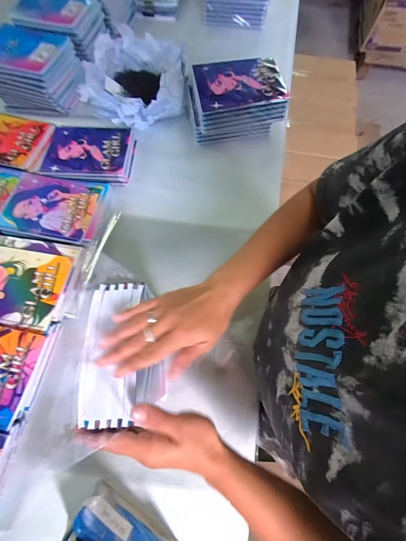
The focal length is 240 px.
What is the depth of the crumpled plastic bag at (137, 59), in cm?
63.3
